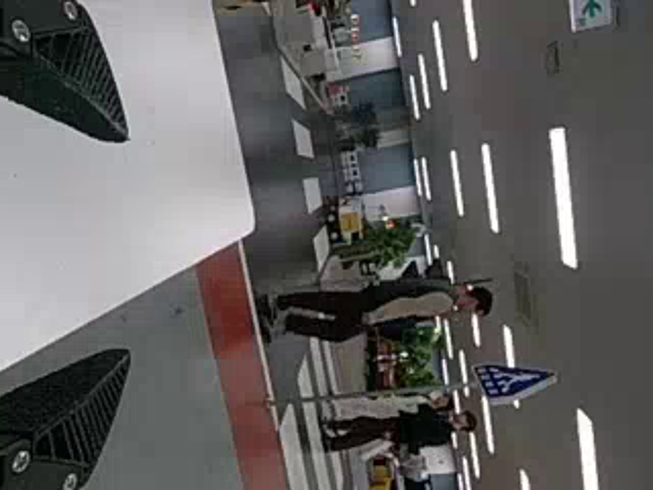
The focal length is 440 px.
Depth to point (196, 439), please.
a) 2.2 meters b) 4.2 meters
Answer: a
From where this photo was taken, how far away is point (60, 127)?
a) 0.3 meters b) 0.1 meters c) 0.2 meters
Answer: a
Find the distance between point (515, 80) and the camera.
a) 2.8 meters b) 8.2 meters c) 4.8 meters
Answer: c
